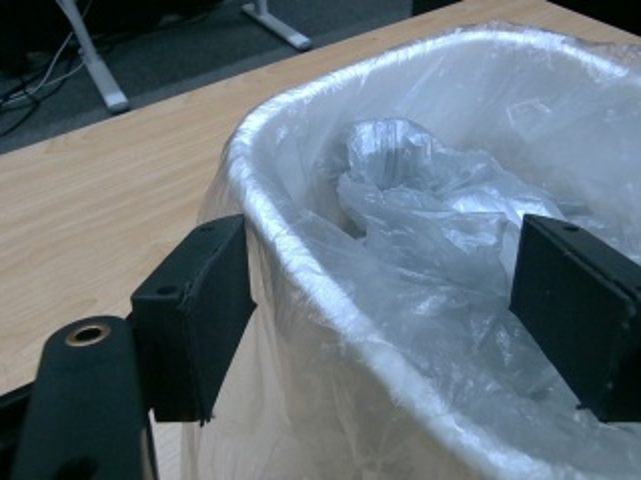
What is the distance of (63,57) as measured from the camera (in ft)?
5.899

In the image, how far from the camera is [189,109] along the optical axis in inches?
15.85

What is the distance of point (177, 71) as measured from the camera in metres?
1.758

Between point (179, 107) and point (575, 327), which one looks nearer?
point (575, 327)

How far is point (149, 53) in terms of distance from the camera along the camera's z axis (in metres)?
1.858

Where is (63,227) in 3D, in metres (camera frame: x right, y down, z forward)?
(-0.177, -0.009, 0.311)

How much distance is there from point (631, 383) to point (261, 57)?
1.940 m

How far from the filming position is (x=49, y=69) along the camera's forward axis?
174.7 centimetres

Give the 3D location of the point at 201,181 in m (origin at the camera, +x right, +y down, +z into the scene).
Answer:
(-0.090, -0.045, 0.338)

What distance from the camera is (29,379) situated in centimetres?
23.9

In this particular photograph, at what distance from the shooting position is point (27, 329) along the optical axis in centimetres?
25.9

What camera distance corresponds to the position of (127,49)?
187.8cm

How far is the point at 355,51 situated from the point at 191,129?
0.204m

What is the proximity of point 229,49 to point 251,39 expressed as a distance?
12.6cm

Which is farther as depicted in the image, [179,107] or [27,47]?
[27,47]

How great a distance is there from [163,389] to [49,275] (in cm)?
25.4

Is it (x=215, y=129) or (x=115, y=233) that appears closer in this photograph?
(x=115, y=233)

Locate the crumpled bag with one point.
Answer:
[415, 201]
